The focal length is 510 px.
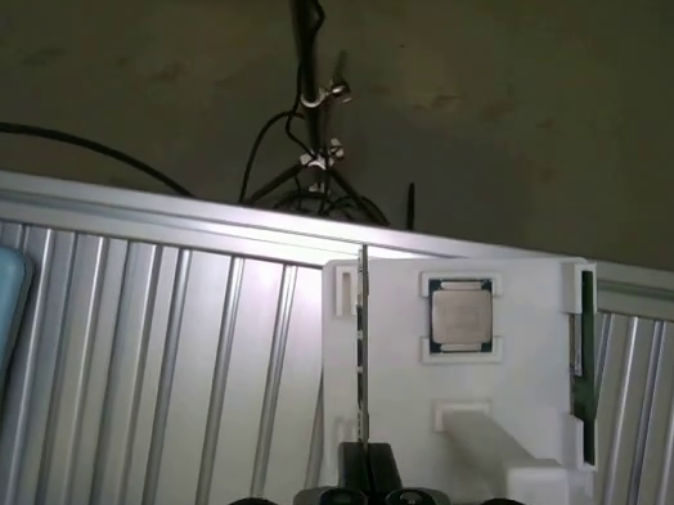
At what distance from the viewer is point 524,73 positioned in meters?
1.295

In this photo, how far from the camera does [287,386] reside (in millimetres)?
373

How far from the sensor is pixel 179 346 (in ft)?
1.219

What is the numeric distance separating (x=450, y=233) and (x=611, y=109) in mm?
527

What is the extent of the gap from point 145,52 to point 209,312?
1.102 meters

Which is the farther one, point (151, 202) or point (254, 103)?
point (254, 103)

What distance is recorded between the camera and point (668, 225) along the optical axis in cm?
127.8

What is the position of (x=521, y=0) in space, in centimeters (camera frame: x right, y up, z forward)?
(47.0, 64.2, 131.0)

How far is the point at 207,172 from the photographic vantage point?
1234 millimetres

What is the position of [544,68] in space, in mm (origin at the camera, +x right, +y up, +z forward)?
(526, 465, 1299)

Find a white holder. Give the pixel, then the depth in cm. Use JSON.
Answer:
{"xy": [522, 378], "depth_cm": 36.9}

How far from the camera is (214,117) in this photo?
4.092 ft

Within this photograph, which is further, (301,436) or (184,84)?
(184,84)

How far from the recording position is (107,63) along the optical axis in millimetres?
1249

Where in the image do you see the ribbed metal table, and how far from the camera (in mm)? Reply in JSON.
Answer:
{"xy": [175, 366], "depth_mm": 371}

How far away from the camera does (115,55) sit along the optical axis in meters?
1.252

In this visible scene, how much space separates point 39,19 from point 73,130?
0.974 ft

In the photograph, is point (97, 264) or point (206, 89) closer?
point (97, 264)

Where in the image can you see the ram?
(362,341)

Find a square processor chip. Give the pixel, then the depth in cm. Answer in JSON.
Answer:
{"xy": [463, 314], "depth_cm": 35.7}

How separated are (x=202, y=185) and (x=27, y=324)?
35.21 inches
